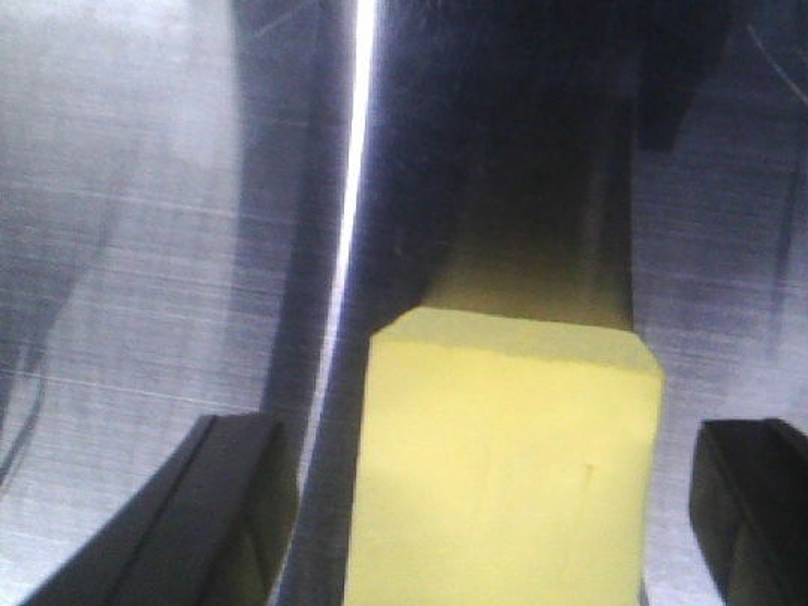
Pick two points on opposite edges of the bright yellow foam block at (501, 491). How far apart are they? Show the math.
Actual size: about 5.3 cm
Opposite edges: (358, 477), (643, 506)
Apparent size = sqrt((643 - 358)^2 + (506 - 477)^2) = 286 px
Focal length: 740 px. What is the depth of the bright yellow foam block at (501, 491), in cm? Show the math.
Distance = focal length * actual size / apparent size = 740 * 5.3 / 286 = 13.7 cm
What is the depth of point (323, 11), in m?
0.194
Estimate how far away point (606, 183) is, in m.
0.192
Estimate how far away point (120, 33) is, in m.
0.200
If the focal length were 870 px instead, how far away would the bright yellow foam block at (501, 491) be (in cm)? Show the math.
Distance = focal length * actual size / apparent size = 870 * 5.3 / 286 = 16.1 cm
